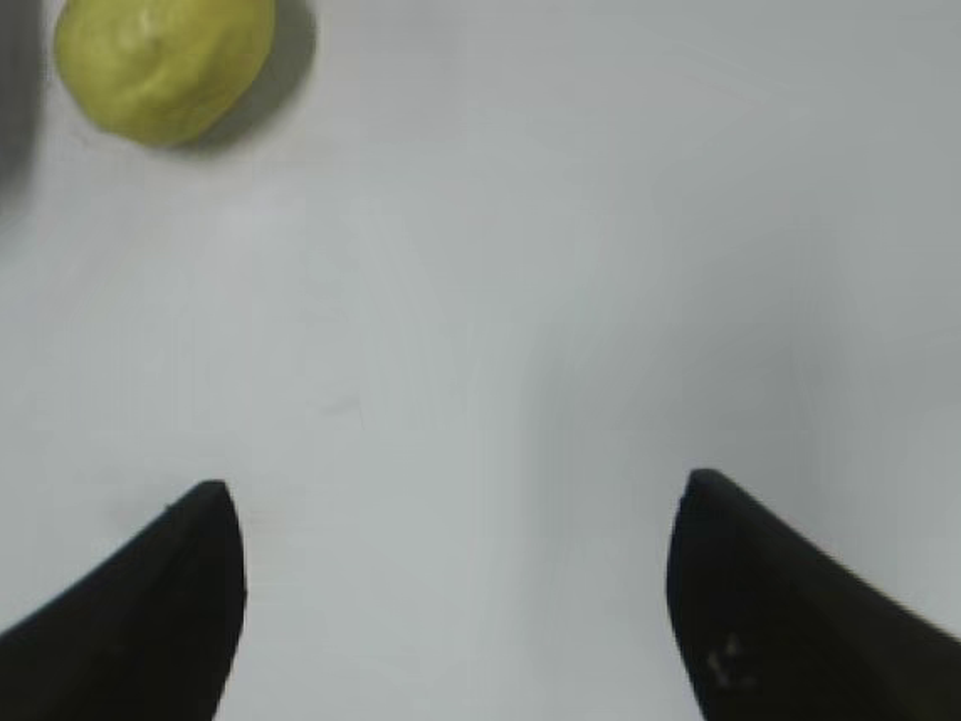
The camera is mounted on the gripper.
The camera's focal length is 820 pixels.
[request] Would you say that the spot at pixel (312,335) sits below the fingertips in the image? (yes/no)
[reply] No
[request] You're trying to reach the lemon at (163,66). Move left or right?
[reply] Left
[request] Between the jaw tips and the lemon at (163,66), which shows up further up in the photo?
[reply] The lemon at (163,66)
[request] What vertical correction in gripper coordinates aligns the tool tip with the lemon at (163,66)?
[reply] Up 5.2 centimeters
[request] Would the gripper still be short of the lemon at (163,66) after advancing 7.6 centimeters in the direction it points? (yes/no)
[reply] Yes
